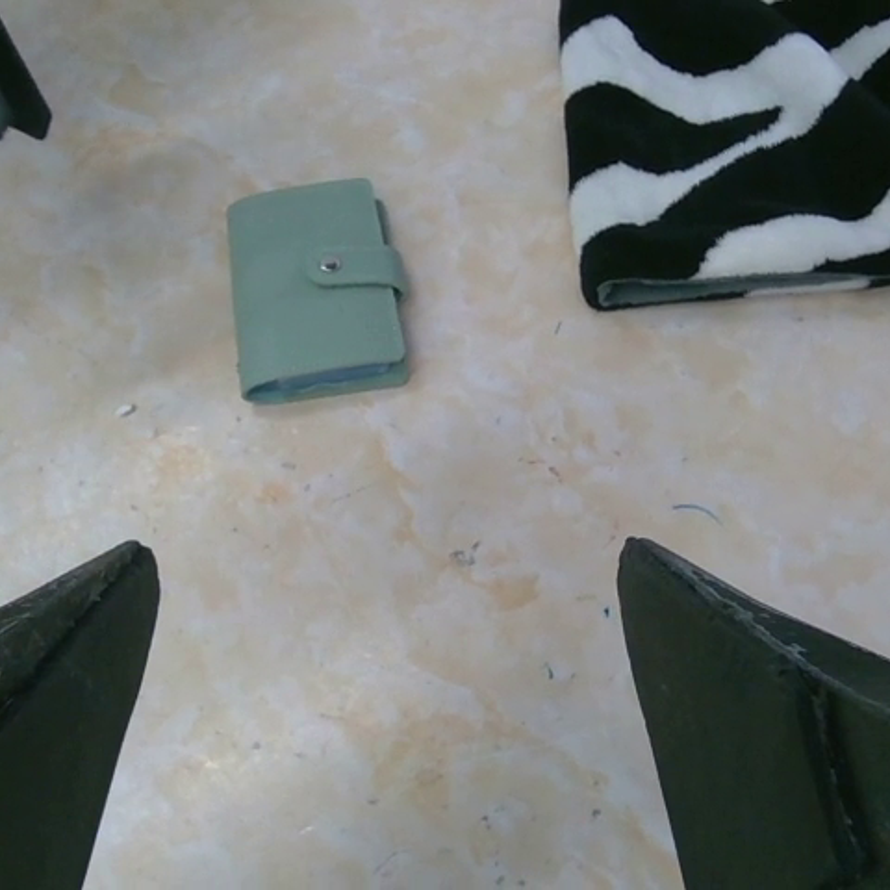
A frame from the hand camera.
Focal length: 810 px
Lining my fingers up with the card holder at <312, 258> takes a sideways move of 1.6 inches to the left.
